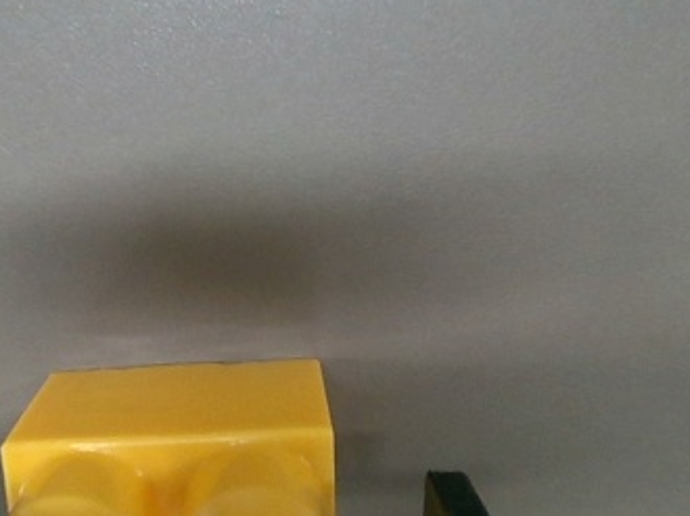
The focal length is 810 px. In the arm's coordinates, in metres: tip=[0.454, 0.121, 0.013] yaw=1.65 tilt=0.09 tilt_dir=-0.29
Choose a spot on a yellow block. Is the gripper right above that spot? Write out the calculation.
Yellow block: at (172, 500)
Going straight down, the gripper lands at: (189, 490)
Error right in the image ≈ -0.001 m
Error up in the image ≈ 0.012 m
Image right, in the arm's axes = (cos(yaw), sin(yaw)) = (cos(1.65), sin(1.65)) = (-0.079, 0.997)
Image up, in the arm's axes = (-sin(yaw), cos(yaw)) = (-0.997, -0.079)
Move = error right * image right + error up * image up = -0.001 * (-0.079, 0.997) + 0.012 * (-0.997, -0.079) = (-0.012, -0.002) m
New position = tip + move = (0.454, 0.121) + (-0.012, -0.002) = (0.442, 0.119) m
Length of the move = sqrt((-0.012)^2 + (-0.002)^2) = 0.012 m
Lined up (within 0.02 m)? 0.012 < 0.02, so yes
